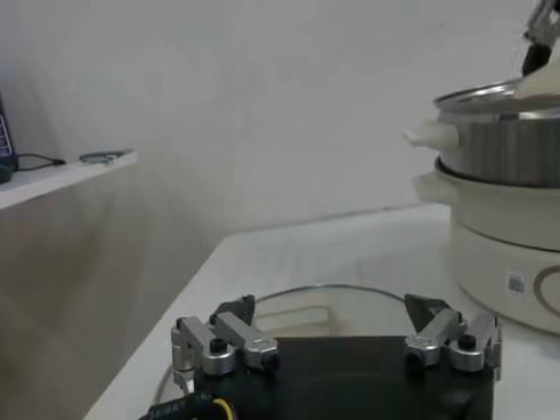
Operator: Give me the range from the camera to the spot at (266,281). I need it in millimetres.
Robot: 564
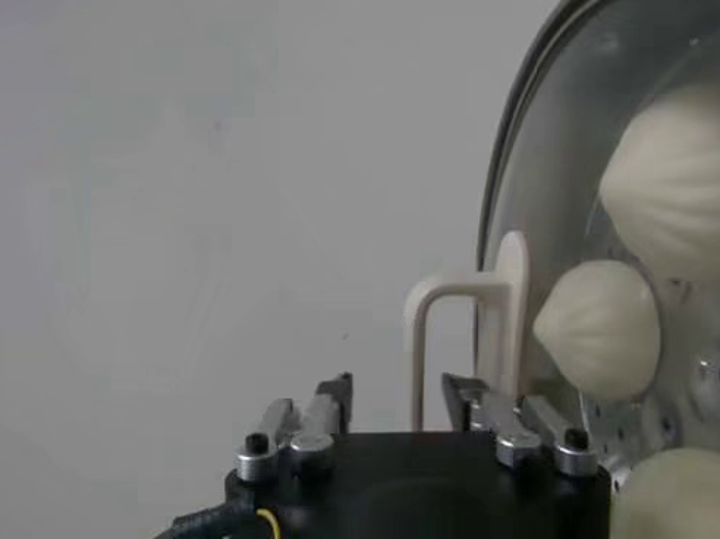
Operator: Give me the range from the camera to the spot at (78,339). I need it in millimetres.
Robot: 538
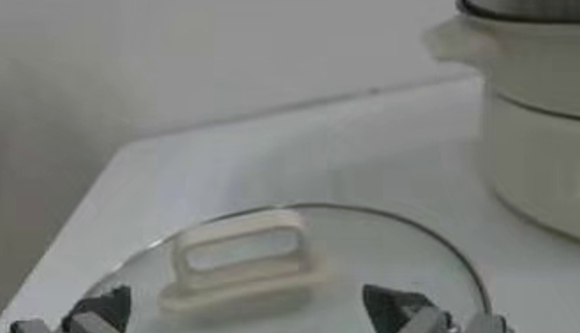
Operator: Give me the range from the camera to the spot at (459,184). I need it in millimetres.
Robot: 503
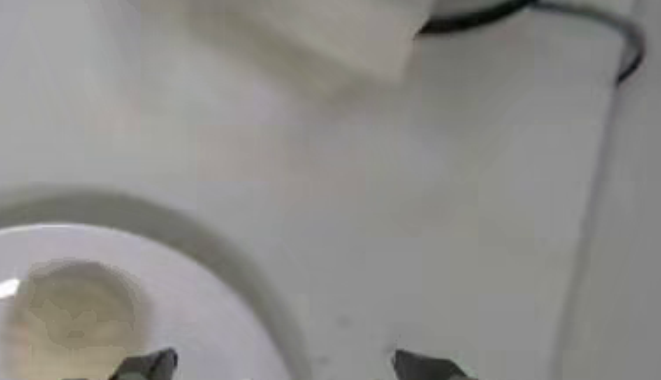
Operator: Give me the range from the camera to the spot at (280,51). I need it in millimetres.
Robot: 408
